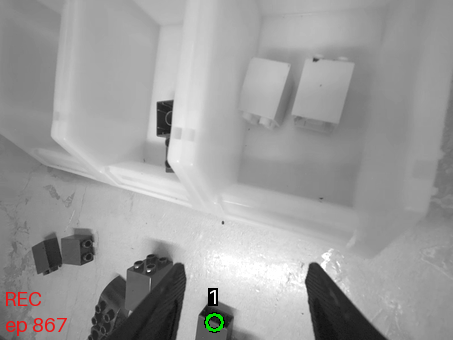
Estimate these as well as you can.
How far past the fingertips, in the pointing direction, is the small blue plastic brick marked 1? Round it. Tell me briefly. 4 cm in the pointing direction.
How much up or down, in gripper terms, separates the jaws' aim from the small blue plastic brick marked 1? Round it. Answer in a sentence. Jog 12 cm down.
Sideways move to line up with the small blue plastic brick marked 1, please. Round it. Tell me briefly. Around 3 cm left.
